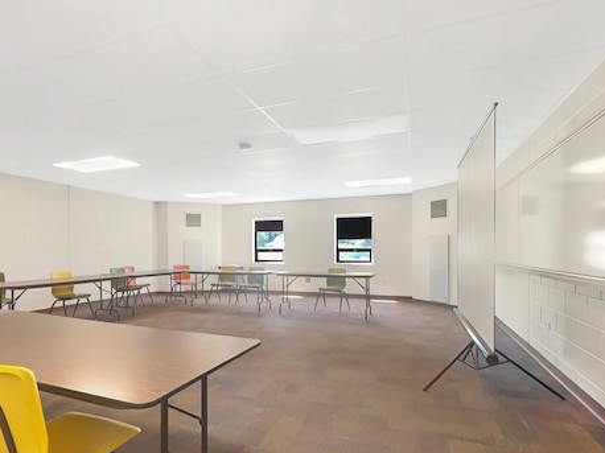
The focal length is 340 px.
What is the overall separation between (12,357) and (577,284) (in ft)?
12.9

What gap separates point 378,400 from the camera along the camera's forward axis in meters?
2.87

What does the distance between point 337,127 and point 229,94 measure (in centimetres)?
143

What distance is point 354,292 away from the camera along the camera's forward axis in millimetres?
9220

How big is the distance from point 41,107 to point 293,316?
16.5ft

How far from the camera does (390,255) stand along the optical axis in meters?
9.01

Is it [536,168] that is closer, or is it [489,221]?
[489,221]

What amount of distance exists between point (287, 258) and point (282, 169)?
14.0 feet

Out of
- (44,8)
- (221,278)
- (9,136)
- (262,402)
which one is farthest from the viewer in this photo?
(221,278)

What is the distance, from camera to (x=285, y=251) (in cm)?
997

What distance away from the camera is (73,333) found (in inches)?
76.3

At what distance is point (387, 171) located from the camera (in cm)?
640

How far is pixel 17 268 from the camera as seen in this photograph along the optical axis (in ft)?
19.8

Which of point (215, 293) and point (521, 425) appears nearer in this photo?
point (521, 425)

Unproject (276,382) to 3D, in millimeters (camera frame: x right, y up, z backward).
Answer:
(-262, -1508, -3180)

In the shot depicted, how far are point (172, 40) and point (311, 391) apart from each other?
2.96 metres

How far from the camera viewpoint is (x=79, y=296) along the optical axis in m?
5.87

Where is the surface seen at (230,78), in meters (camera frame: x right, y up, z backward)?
(-0.61, 1.19, -2.88)

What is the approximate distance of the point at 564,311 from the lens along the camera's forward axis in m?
3.40

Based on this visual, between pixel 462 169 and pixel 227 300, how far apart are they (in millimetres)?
6399

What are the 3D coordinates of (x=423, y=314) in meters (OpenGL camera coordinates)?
(2.31, -1.75, -6.79)

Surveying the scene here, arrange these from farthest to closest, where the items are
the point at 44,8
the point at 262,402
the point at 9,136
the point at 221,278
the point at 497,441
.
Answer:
the point at 221,278, the point at 9,136, the point at 262,402, the point at 497,441, the point at 44,8
